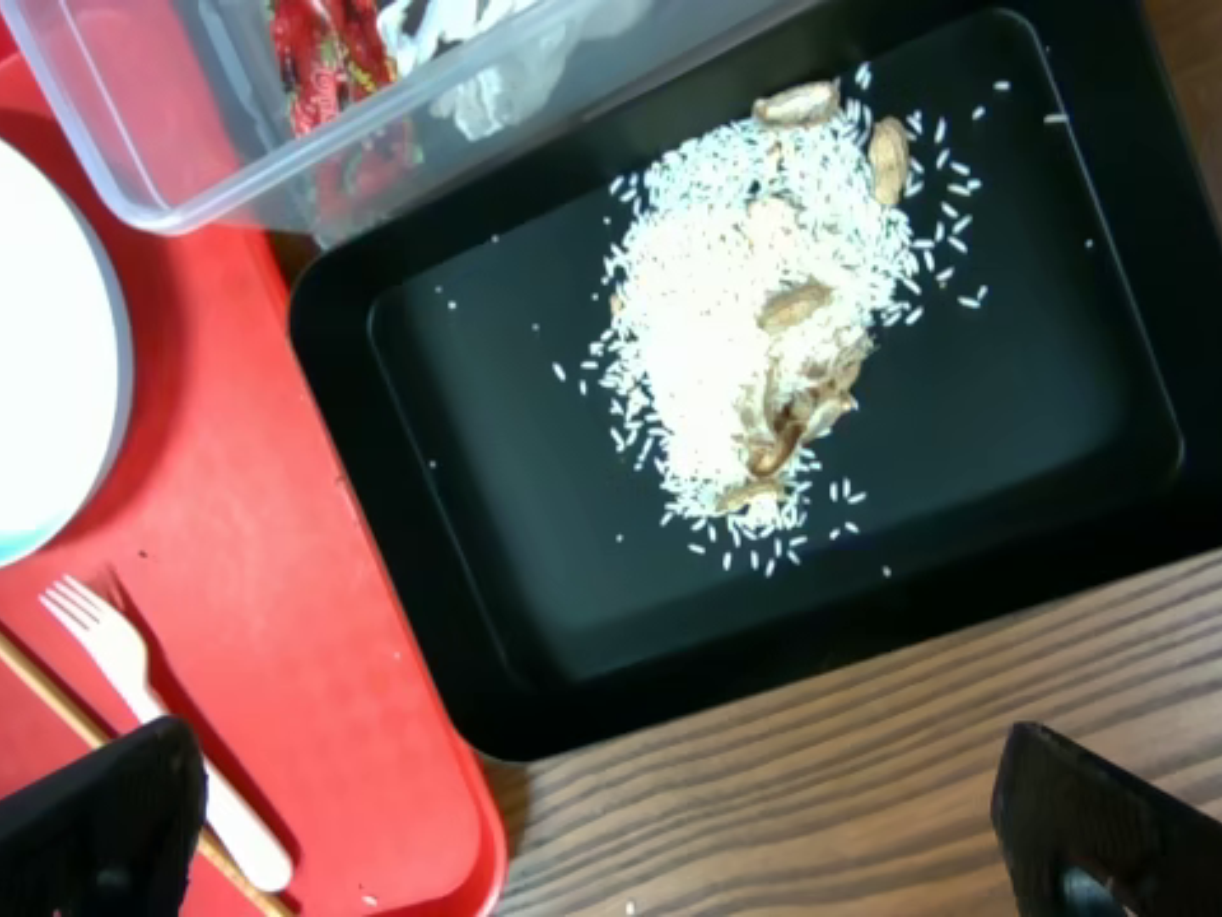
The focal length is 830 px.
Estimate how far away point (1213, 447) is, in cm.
25.5
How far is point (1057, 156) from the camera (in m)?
0.260
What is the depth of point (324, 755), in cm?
34.0
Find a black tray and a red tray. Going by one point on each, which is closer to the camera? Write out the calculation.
Black tray: at (1067, 447), depth: about 27.2 cm
Red tray: at (225, 531), depth: about 33.5 cm
Comparison: 27.2 < 33.5
Answer: black tray
